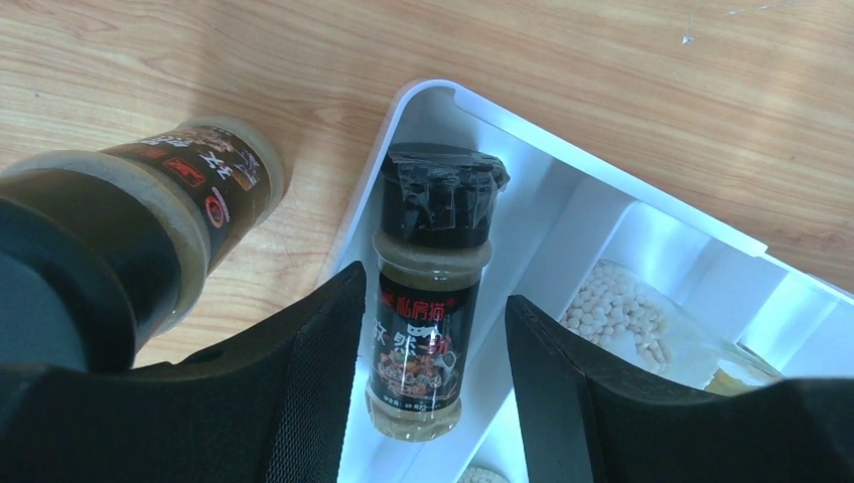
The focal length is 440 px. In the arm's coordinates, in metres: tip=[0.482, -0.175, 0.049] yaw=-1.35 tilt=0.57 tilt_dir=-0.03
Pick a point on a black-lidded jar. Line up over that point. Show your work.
Black-lidded jar: at (443, 180)
Where the gripper would land: (432, 299)
Gap right in the image ≈ 0.000 m
Gap up in the image ≈ 0.043 m
Image right, in the arm's axes = (cos(yaw), sin(yaw)) = (cos(-1.35), sin(-1.35)) = (0.219, -0.976)
Image up, in the arm's axes = (-sin(yaw), cos(yaw)) = (0.976, 0.219)
Move = gap right × image right + gap up × image up = 0.000 × (0.219, -0.976) + 0.043 × (0.976, 0.219) = (0.042, 0.009) m
New position = tip + move = (0.482, -0.175) + (0.042, 0.009) = (0.524, -0.166) m
Distance to move = √(0.042² + 0.009²) = 0.043 m
Lined up already (within 0.02 m)? 0.043 ≥ 0.02, so no
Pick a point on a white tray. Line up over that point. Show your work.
White tray: at (588, 213)
Where the gripper would land: (432, 299)
Gap right in the image ≈ 0.057 m
Gap up in the image ≈ 0.027 m
Image right, in the arm's axes = (cos(yaw), sin(yaw)) = (cos(-1.35), sin(-1.35)) = (0.219, -0.976)
Image up, in the arm's axes = (-sin(yaw), cos(yaw)) = (0.976, 0.219)
Move = gap right × image right + gap up × image up = 0.057 × (0.219, -0.976) + 0.027 × (0.976, 0.219) = (0.039, -0.050) m
New position = tip + move = (0.482, -0.175) + (0.039, -0.050) = (0.521, -0.225) m
Distance to move = √(0.039² + (-0.050)²) = 0.063 m
Lined up already (within 0.02 m)? 0.063 ≥ 0.02, so no
